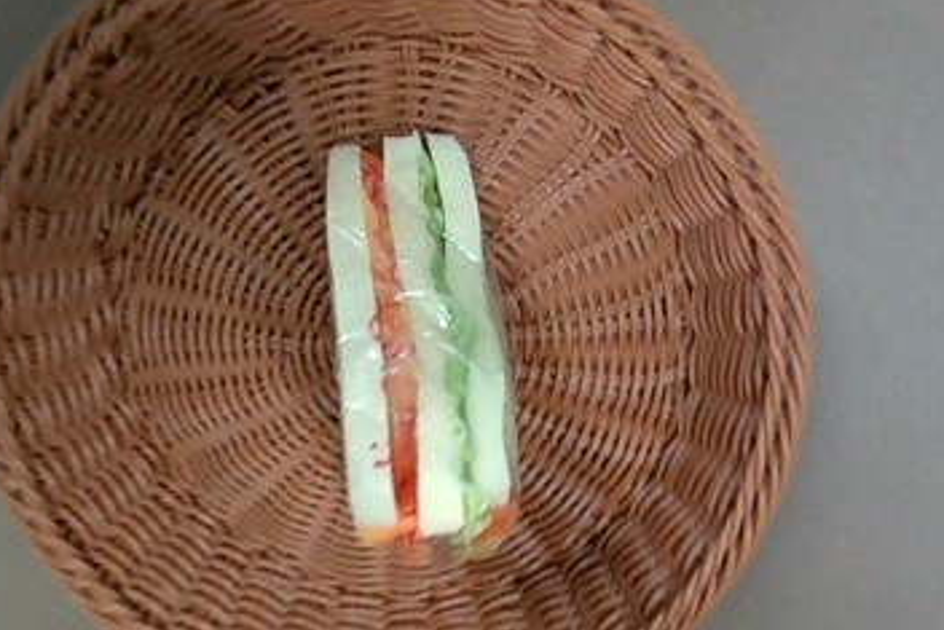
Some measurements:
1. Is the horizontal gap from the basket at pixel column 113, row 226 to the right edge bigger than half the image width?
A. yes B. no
A.
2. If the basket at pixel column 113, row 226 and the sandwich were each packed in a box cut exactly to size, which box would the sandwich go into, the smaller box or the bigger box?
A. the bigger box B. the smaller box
B.
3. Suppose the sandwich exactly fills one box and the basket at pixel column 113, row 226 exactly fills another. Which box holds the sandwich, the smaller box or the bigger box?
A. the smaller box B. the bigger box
A.
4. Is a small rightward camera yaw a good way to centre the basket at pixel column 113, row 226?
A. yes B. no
B.
